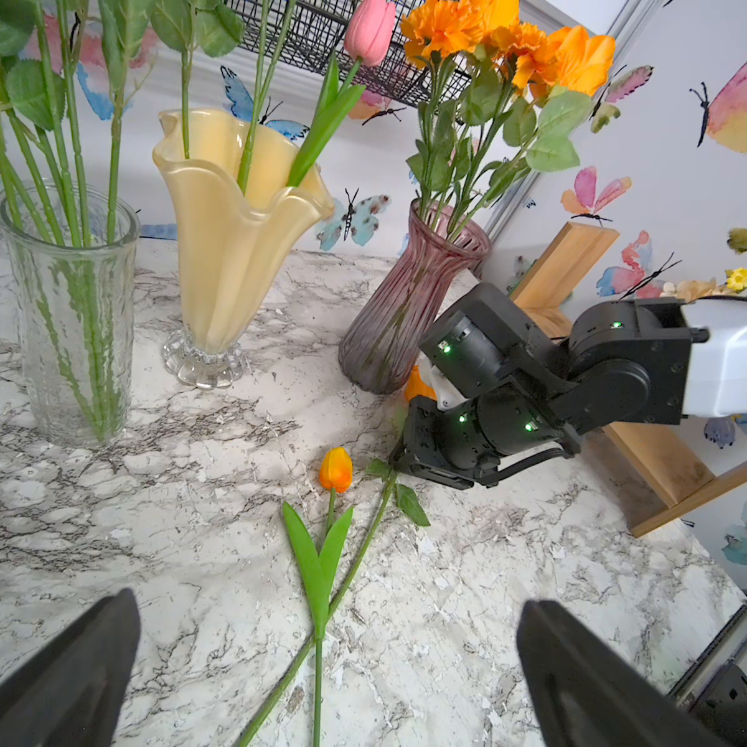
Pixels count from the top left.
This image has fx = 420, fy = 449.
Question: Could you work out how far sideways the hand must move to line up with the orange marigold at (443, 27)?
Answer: 4 inches right

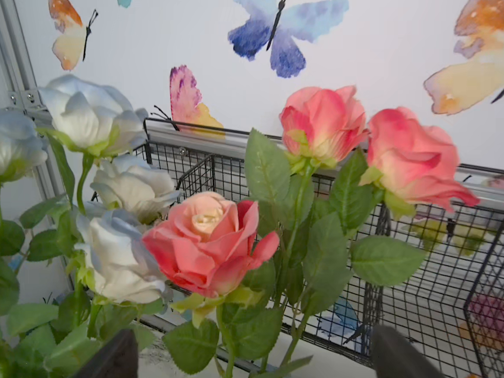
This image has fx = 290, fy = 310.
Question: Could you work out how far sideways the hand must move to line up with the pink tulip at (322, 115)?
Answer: 2 inches right

